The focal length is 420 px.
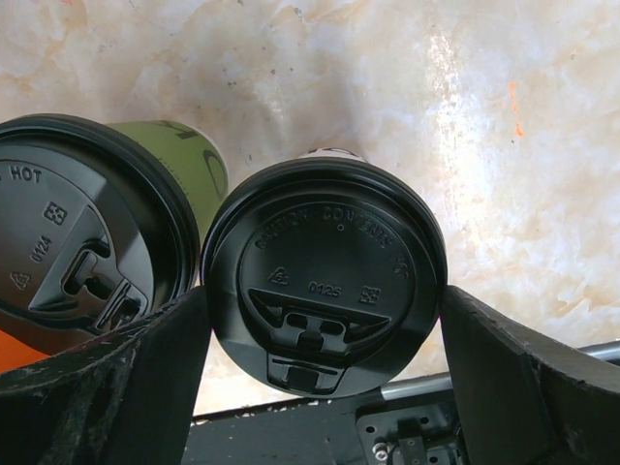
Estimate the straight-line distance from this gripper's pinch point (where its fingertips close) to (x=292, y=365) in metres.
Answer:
0.03

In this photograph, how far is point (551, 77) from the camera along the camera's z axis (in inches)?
8.58

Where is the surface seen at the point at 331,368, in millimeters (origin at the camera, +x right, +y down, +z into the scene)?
(8, 48, 147)

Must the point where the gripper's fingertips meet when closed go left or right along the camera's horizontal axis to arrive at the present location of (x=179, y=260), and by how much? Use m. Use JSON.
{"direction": "left", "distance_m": 0.052}

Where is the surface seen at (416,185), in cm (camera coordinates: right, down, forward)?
(6.3, -2.8, 24.6)

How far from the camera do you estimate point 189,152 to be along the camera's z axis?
192 mm

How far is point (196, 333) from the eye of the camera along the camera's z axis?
13.1cm

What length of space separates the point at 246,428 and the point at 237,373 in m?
0.05

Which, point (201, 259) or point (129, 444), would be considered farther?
point (201, 259)

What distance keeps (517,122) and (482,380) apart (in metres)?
0.17

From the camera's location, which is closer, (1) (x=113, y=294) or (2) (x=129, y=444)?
(2) (x=129, y=444)

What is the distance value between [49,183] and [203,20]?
0.13 meters

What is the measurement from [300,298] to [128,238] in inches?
2.33

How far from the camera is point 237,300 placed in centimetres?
14.4

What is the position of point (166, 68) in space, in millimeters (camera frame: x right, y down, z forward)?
(-78, -90, 234)

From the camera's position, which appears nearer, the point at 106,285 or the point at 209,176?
the point at 106,285

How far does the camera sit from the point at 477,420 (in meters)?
0.11

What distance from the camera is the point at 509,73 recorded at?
219 millimetres

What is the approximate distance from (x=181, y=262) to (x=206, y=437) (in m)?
0.24

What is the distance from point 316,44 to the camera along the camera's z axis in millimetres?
223

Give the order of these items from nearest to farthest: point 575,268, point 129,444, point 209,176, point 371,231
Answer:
point 129,444
point 371,231
point 209,176
point 575,268

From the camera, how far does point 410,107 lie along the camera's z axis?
0.23 m

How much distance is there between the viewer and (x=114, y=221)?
138mm

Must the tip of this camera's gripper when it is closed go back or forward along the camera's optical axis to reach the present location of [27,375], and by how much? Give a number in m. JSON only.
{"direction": "back", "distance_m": 0.073}

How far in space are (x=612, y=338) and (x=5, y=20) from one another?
1.369 ft

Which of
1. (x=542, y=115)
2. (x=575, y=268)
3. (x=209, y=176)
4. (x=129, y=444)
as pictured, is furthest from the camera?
(x=575, y=268)

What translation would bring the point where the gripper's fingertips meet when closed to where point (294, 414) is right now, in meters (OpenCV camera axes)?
(-0.018, 0.116, 0.168)
